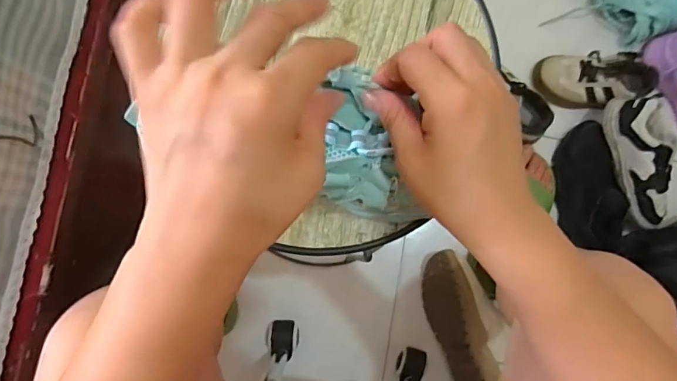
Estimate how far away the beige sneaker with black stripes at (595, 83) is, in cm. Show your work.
Endpoints: (532, 79), (658, 79)
Actual size ≈ 21.8 cm
Apparent size = 658 − 532 = 126 px
Focal length ≈ 460 px
Distance = focal length × actual size / apparent size = 460 × 21.8 / 126 = 79.6 cm
